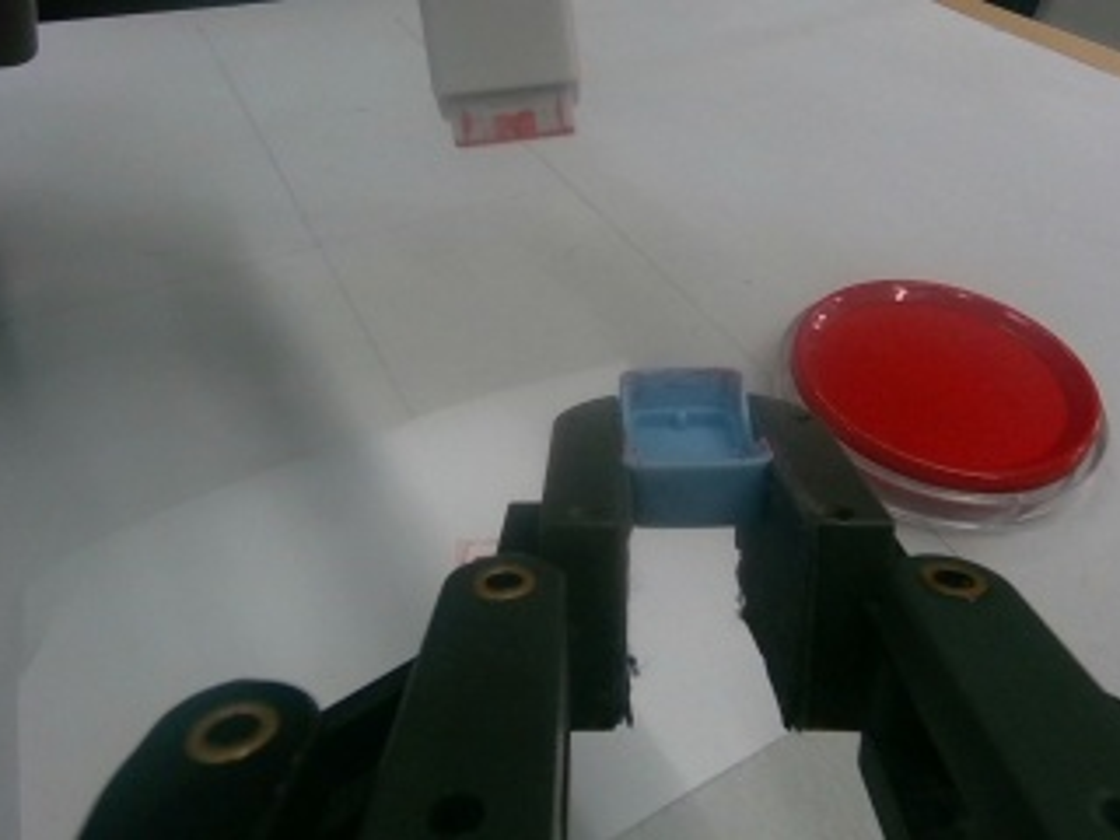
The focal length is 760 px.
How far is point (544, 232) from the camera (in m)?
0.255
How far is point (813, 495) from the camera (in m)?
0.078
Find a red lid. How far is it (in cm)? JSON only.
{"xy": [943, 383], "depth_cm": 19.0}
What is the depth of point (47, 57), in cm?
33.8
